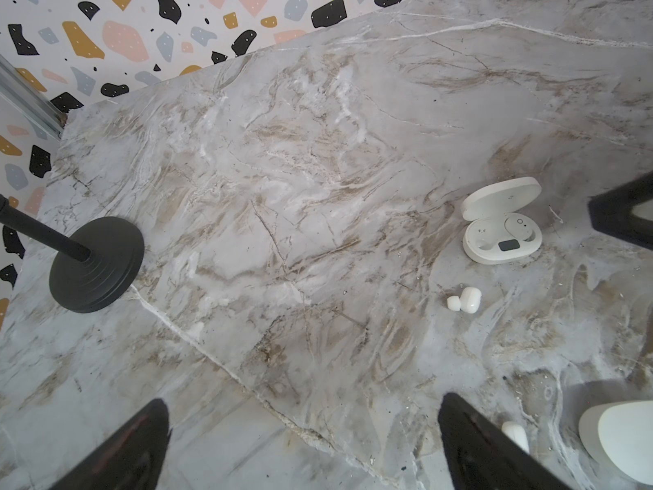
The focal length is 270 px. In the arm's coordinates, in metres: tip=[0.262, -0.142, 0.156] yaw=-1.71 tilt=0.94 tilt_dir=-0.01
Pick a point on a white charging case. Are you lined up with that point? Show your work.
White charging case: at (502, 237)
Spot straight below the gripper: (331, 411)
Error right in the picture ≈ 0.155 m
Error up in the picture ≈ 0.123 m
Picture right, in the arm's axes = (cos(yaw), sin(yaw)) = (cos(-1.71), sin(-1.71)) = (-0.139, -0.990)
Picture up, in the arm's axes = (-sin(yaw), cos(yaw)) = (0.990, -0.139)
Move = error right × picture right + error up × picture up = 0.155 × (-0.139, -0.990) + 0.123 × (0.990, -0.139) = (0.100, -0.171) m
New position = tip + move = (0.262, -0.142) + (0.100, -0.171) = (0.362, -0.313) m
Distance to move = √(0.100² + (-0.171)²) = 0.198 m
Lined up (within 0.02 m)? 0.198 ≥ 0.02, so no
